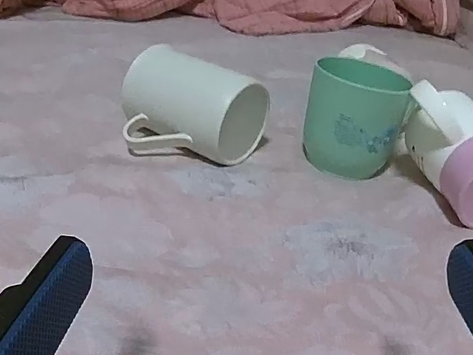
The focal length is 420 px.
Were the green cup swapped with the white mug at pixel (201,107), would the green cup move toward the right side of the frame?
no
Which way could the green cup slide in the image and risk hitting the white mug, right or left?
left
